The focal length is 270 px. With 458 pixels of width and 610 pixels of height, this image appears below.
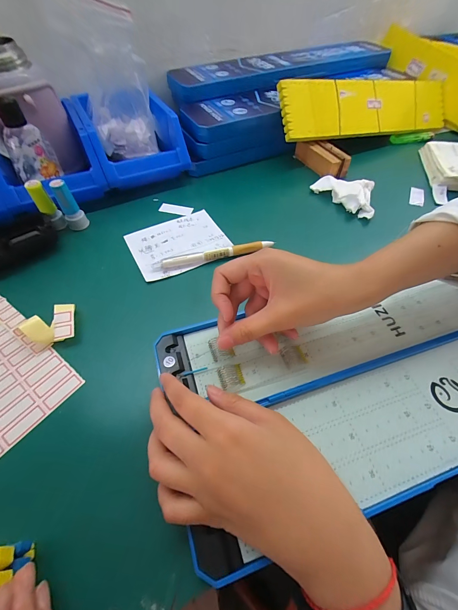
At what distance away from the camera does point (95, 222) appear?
1.216 feet

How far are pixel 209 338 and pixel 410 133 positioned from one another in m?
0.56

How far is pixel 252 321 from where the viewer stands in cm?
21.8

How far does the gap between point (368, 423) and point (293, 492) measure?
3.98 inches

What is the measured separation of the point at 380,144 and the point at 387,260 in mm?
422

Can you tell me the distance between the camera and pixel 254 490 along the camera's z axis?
0.485 feet

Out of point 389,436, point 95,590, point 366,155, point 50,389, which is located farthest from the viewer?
point 366,155

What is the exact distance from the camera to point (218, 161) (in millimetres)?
435

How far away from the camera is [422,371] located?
0.782 ft

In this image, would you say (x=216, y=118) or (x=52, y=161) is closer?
(x=52, y=161)

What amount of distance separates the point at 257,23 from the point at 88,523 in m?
0.87

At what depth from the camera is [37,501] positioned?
7.54 inches

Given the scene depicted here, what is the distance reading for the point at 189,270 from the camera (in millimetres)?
317

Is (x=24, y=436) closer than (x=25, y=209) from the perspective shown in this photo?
Yes

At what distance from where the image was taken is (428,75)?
0.53 m

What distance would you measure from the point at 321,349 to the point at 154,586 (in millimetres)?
204

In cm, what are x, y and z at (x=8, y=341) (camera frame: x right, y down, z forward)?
(-21.2, 3.5, 26.0)

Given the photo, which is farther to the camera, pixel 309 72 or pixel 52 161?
pixel 309 72

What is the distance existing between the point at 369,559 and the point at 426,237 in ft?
0.70

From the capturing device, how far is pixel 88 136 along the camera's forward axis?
0.35 meters

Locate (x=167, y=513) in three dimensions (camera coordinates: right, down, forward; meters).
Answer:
(-0.037, 0.126, 0.164)

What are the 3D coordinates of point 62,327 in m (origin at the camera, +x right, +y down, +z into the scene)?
(-0.158, 0.021, 0.257)

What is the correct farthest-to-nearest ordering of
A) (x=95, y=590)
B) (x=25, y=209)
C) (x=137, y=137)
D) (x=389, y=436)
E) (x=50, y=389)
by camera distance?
(x=137, y=137)
(x=25, y=209)
(x=50, y=389)
(x=389, y=436)
(x=95, y=590)
